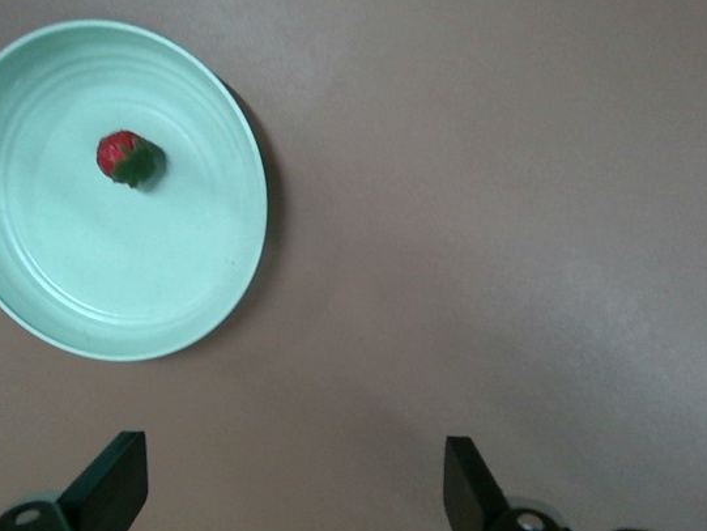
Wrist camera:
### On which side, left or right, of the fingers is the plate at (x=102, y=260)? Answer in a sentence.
Relative to the gripper, the plate at (x=102, y=260) is on the left.

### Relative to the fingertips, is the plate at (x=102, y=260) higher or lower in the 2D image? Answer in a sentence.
The plate at (x=102, y=260) is higher in the 2D image.

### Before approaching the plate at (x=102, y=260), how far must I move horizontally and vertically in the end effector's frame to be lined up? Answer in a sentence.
Aligning the claw with the plate at (x=102, y=260) in the gripper frame takes 5.3 in left and 2.2 in up.

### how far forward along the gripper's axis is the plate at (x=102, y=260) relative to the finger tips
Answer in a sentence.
Along the gripper's pointing direction, the plate at (x=102, y=260) lies ahead of the fingertips by 6.6 in.

